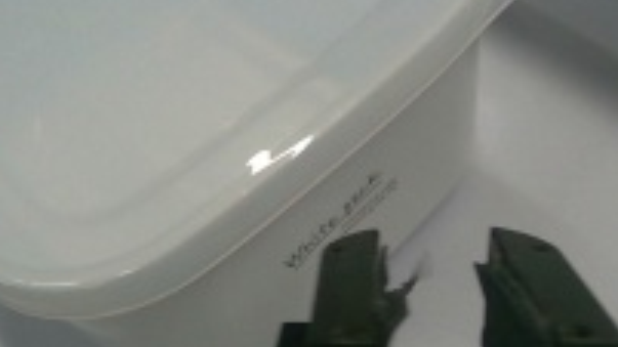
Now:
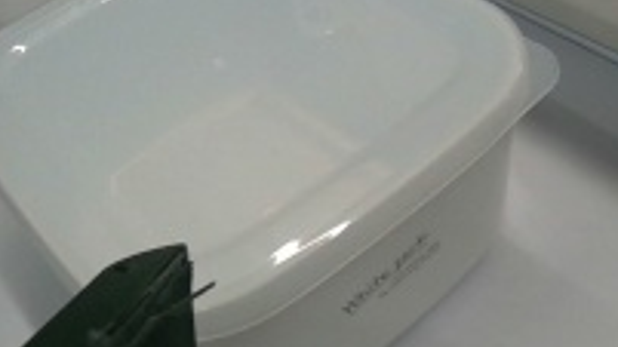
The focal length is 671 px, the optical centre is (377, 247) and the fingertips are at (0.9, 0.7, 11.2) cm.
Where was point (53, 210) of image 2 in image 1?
out of view
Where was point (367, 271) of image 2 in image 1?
[310, 219]
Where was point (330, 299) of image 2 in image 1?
[269, 253]
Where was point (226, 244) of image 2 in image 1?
[147, 191]
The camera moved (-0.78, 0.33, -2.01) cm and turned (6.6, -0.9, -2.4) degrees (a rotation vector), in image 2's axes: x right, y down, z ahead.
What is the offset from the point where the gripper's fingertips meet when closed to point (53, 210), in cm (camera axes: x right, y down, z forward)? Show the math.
In image 1: out of view, so can't triangulate
Depth by eye: about 14.3 cm
Right of the camera = (x - centre x) * depth / focal length = (53 - 377) * 14.3 / 671 = -6.9 cm
Down from the camera = (y - centre y) * depth / focal length = (210 - 247) * 14.3 / 671 = -0.8 cm
Offset = (right, down, depth) - fingertips = (-6.9, -0.8, 14.3) - (0.9, 0.7, 11.2) = (-7.8, -1.5, 3.1) cm
If I closed now, would that point be between the fingertips? no
